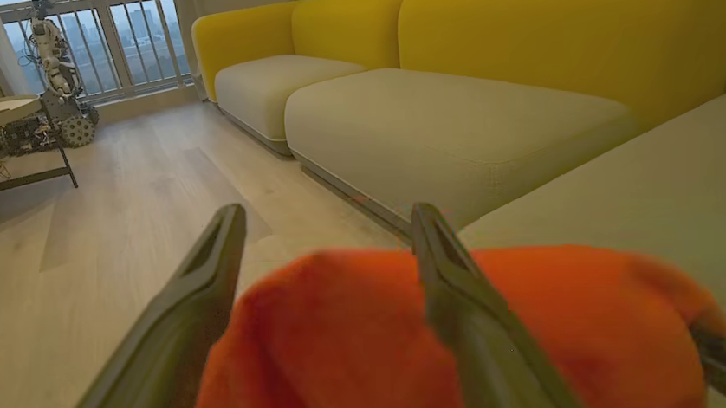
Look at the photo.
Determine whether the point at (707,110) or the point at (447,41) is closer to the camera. The point at (707,110).
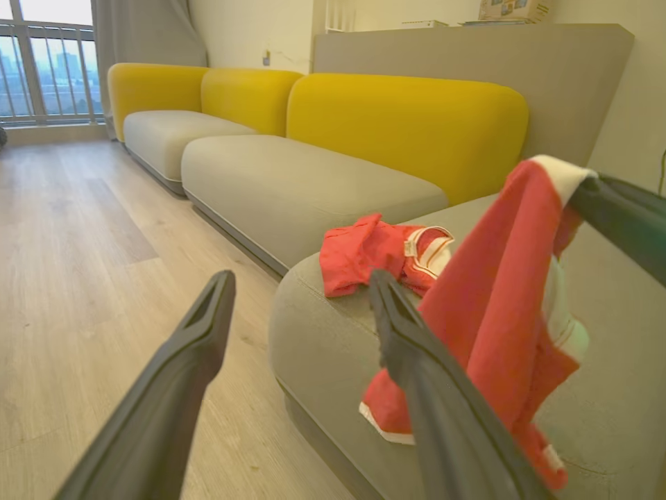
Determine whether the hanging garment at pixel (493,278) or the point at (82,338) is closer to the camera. The hanging garment at pixel (493,278).
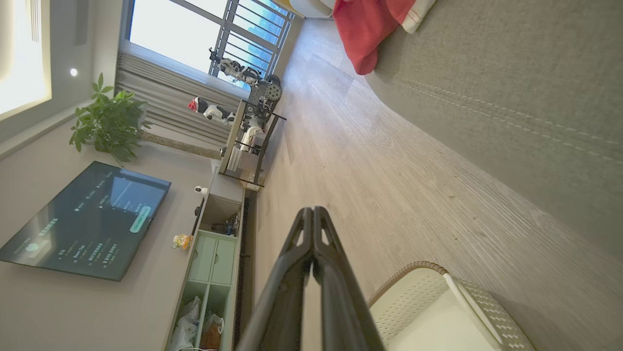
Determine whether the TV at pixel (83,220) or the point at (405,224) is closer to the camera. The point at (405,224).
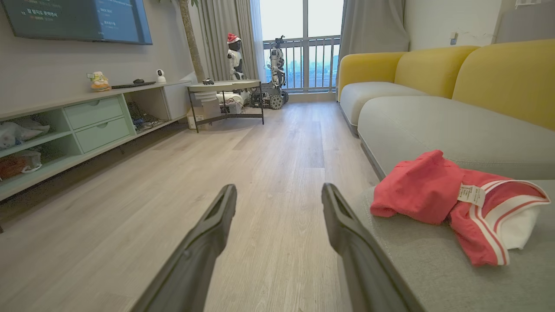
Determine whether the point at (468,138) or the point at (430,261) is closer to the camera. The point at (430,261).
